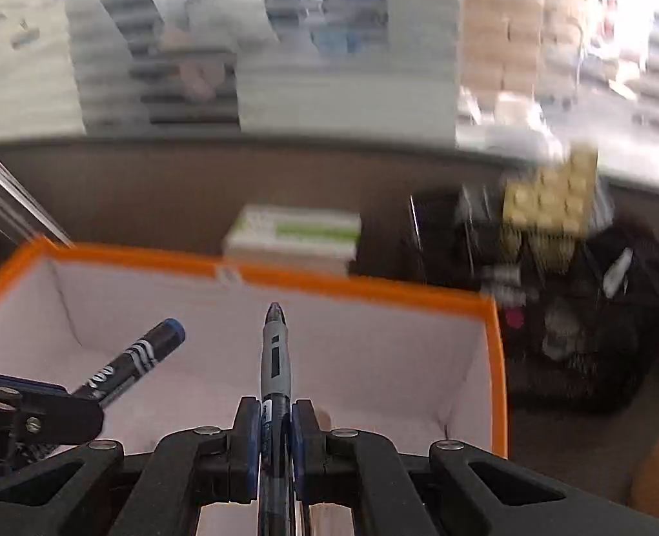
Would you say pixel (x=188, y=26) lies more than 47 cm from where the camera is?
no
Compute the depth of pixel (x=618, y=134) in camera coordinates. (in cm) Roughly is fine.
It's roughly 30 cm from the lens.
Depth of pixel (x=425, y=369) from the viewer? (in cm) Roughly is fine.
Its depth is about 27 cm.
What depth does the camera see pixel (x=97, y=142) at? (in cm) Roughly is fine.
Approximately 37 cm.
Determine whether pixel (x=406, y=86) is positioned at a distance of less than 18 cm from the camera.
no
What depth would a depth sensor at the camera report for pixel (x=495, y=232)? (in cm) Roughly is fine.
It's roughly 32 cm from the lens.
For this image, is pixel (x=101, y=287) less than 40 cm away from the camera?
yes
